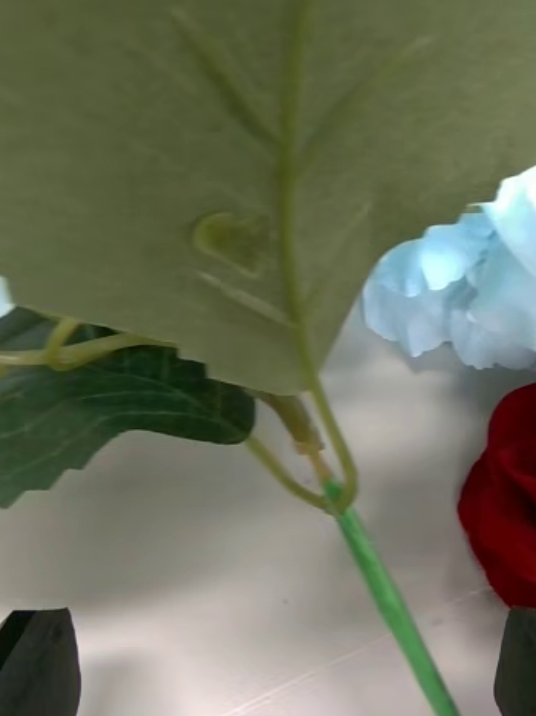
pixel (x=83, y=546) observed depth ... 0.136 meters.
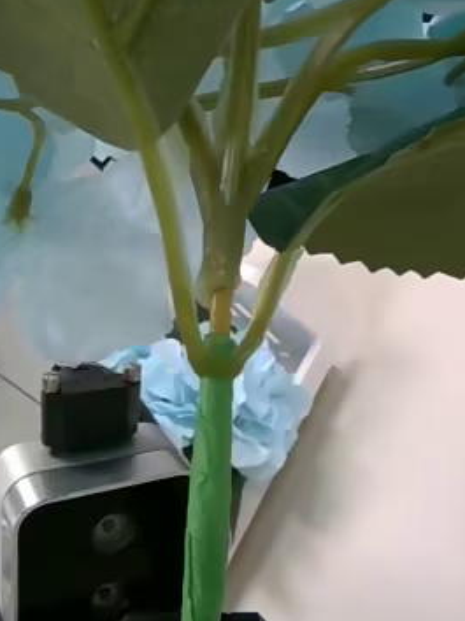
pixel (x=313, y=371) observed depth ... 0.589 meters.
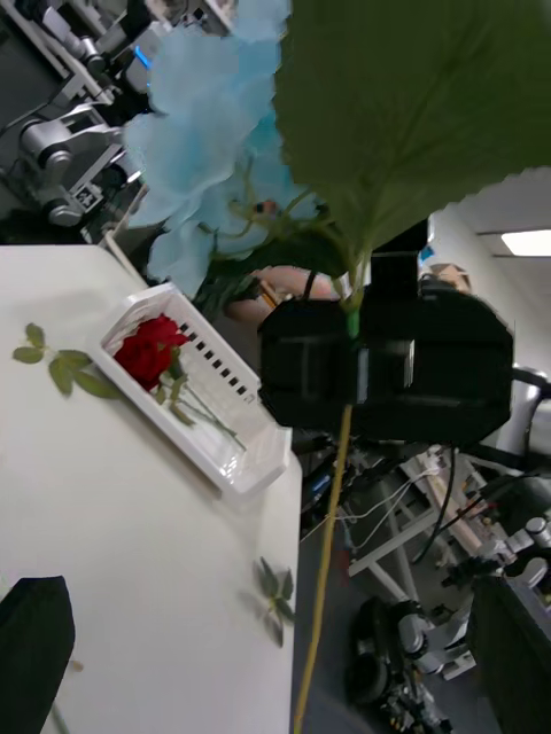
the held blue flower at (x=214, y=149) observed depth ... 0.162 meters.
